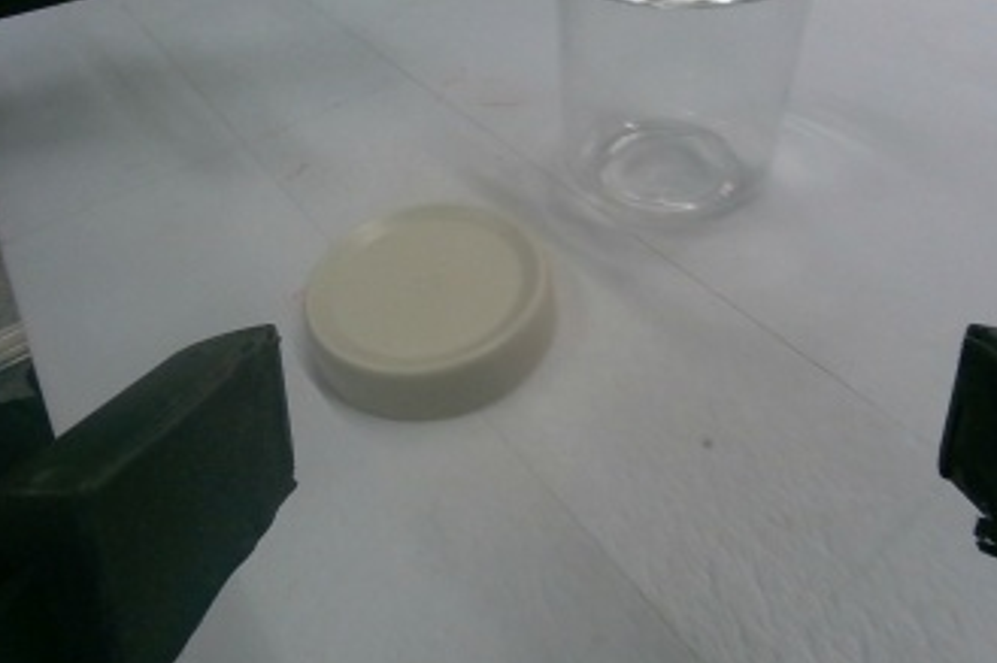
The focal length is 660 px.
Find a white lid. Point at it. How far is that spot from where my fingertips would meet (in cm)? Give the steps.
Where the fingertips would meet: at (605, 346), depth ~ 11.2 cm
White lid: at (431, 295), depth ~ 21.5 cm
Forward = object depth - fingertip depth = 21.5 - 11.2 = 10.3 cm
Right of the fingertips ~ -4.8 cm
Down from the fingertips ~ -1.1 cm
Straight-line distance = sqrt(forward**2 + right**2 + down**2) = sqrt(10.3**2 + (-4.8)**2 + (-1.1)**2) = 11.4 cm
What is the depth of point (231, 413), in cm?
7.2
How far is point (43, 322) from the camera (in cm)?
24.1
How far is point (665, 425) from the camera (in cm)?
20.0
